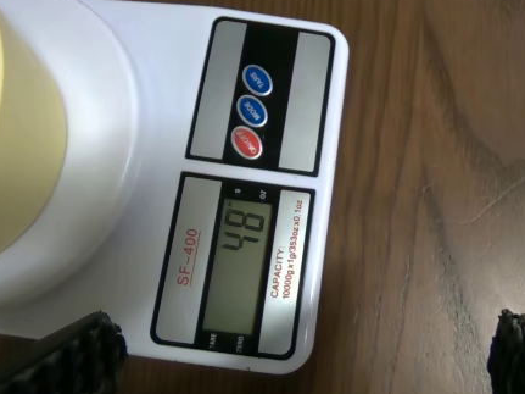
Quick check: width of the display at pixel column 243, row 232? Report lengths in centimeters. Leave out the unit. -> 2
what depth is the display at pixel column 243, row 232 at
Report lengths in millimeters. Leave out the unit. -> 160
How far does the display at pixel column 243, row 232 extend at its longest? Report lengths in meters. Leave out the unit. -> 0.05
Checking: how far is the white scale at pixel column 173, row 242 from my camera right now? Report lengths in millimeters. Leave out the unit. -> 158
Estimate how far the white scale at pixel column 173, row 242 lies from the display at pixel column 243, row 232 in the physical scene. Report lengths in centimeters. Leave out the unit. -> 3
